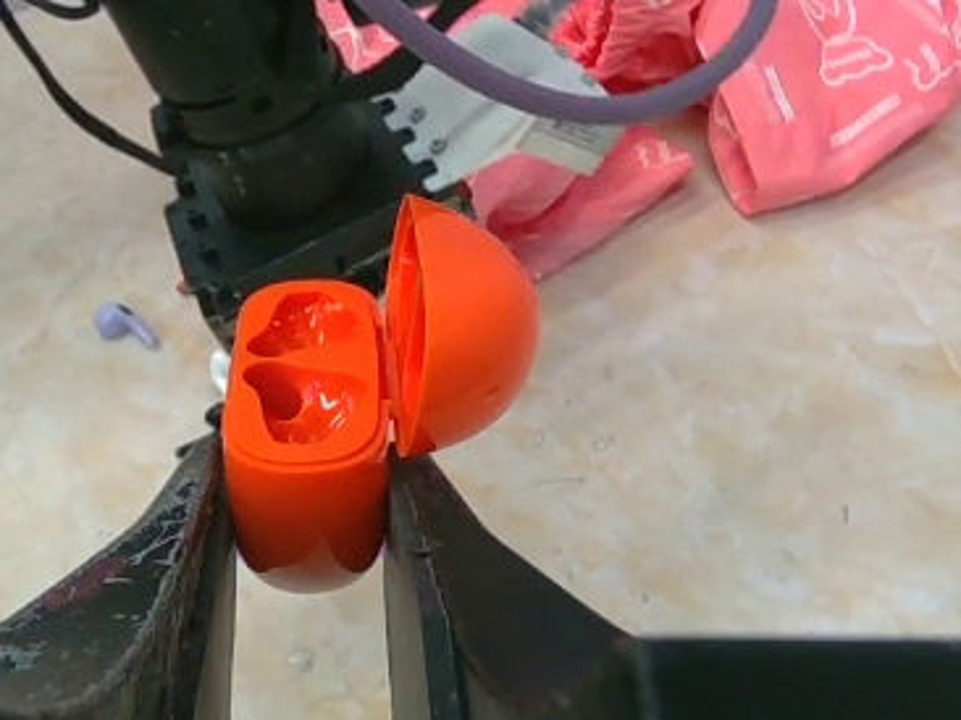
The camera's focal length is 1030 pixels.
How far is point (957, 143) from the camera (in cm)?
52.1
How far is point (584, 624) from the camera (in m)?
0.083
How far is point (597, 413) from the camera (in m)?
0.419
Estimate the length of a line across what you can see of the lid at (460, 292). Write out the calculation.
Actual size ≈ 2.9 cm
Edge pixels: (454, 210), (471, 436)
Apparent size = √((471 - 454)² + (436 - 210)²) = 227 px
